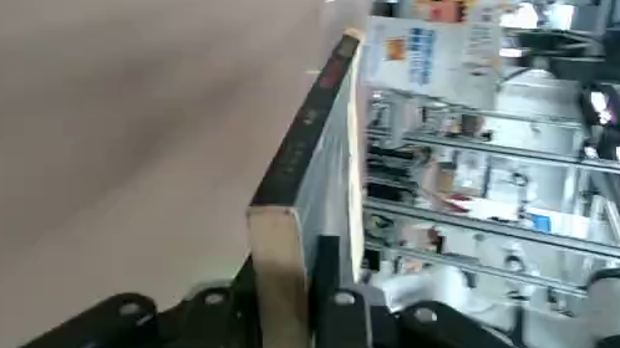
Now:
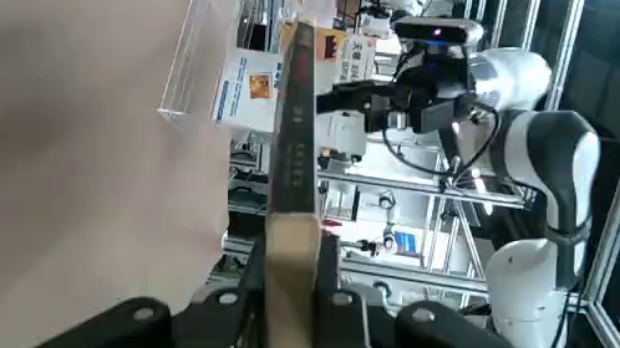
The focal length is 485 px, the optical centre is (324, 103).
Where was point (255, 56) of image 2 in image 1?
[390, 22]
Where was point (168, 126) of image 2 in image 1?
hidden
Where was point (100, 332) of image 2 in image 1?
on the gripper
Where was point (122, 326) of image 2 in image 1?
on the gripper
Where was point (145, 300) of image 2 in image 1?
on the gripper
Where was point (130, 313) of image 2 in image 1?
on the gripper
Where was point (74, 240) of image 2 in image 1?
[249, 172]
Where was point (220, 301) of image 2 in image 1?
on the gripper
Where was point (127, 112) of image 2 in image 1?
[285, 72]
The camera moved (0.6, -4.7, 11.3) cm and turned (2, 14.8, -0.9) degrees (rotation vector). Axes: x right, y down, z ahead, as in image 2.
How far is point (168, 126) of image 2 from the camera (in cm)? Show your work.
Same point in image 1: hidden, so can't triangulate
Depth ≈ 98.0 cm
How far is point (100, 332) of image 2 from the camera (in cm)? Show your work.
Same point in image 1: it moves with the camera, so can't triangulate
Depth ≈ 9.7 cm
